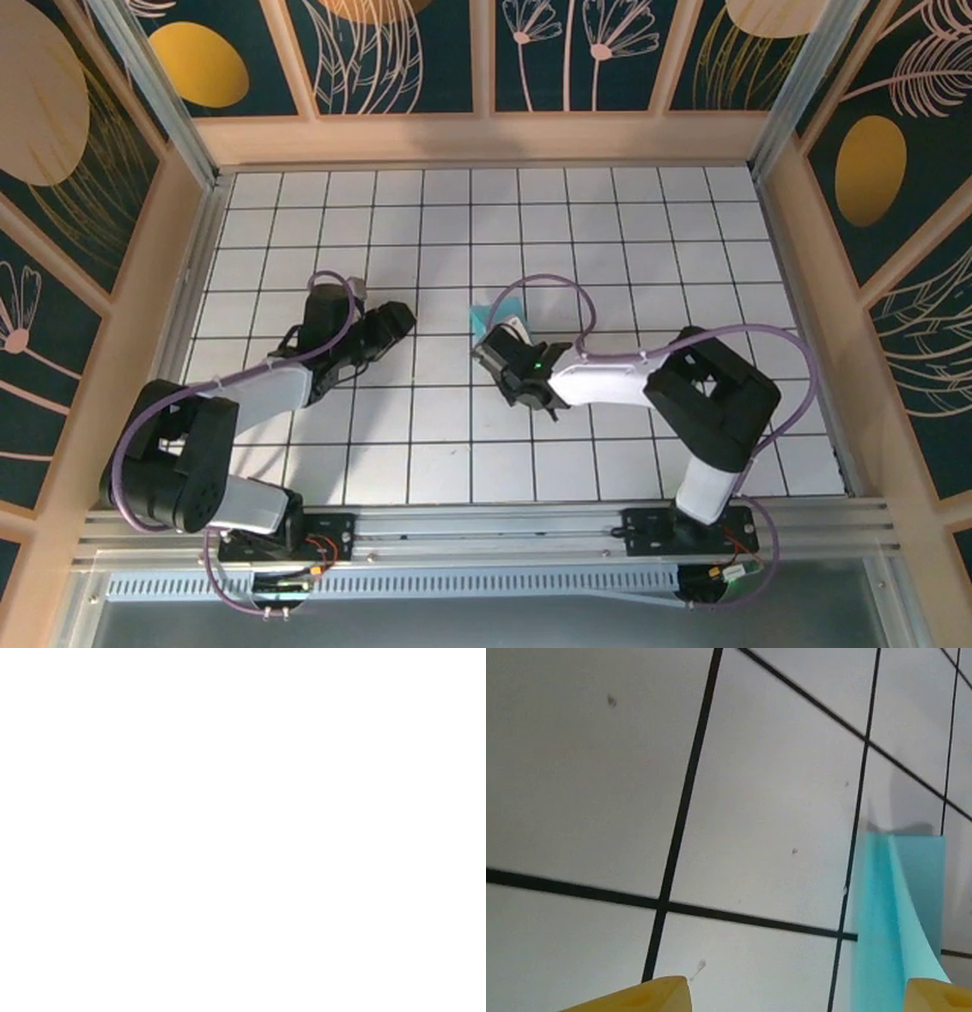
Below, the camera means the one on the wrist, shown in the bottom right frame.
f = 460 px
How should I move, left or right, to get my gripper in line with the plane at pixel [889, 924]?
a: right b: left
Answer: a
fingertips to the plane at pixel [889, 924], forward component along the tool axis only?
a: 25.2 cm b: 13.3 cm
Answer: b
